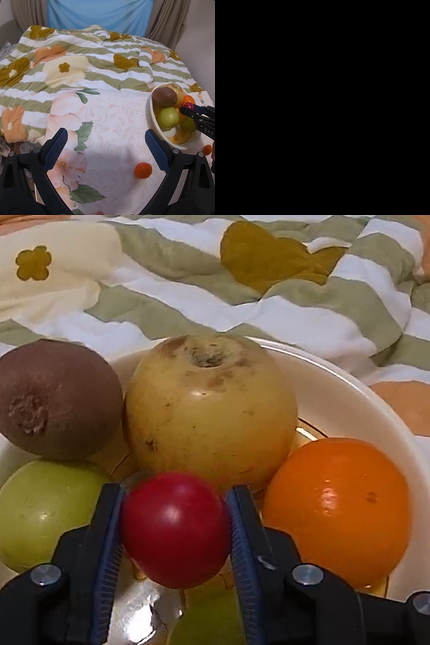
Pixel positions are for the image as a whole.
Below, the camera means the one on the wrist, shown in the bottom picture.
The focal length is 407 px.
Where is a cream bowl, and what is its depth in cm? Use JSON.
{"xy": [422, 496], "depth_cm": 13.8}
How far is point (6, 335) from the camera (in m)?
0.56
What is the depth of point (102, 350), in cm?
49.0
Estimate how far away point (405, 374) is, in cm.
41.9
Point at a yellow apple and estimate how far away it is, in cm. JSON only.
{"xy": [211, 411], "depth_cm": 13.8}
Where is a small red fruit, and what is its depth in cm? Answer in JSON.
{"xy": [175, 527], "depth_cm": 9.9}
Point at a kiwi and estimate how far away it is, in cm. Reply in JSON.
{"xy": [52, 400], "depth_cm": 13.0}
